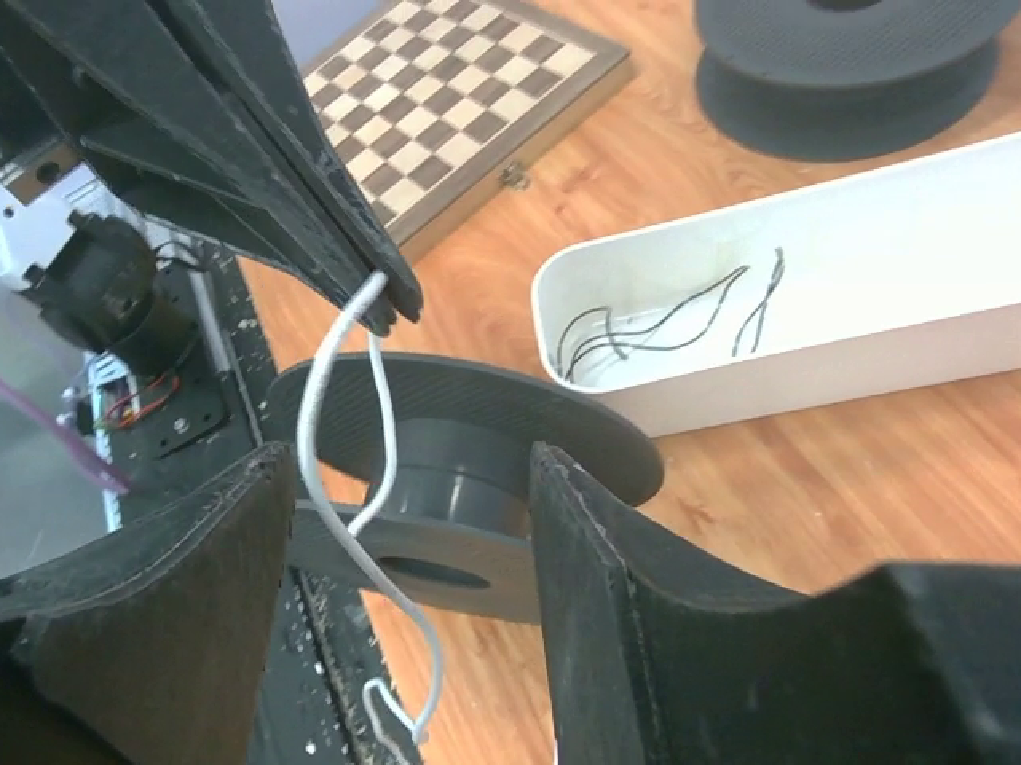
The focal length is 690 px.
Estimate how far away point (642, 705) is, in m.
0.066
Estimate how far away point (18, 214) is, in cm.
43.5
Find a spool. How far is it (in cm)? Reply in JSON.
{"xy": [833, 78], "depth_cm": 42.8}
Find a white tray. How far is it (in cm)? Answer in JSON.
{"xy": [946, 247], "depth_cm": 41.4}
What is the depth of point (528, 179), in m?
0.561
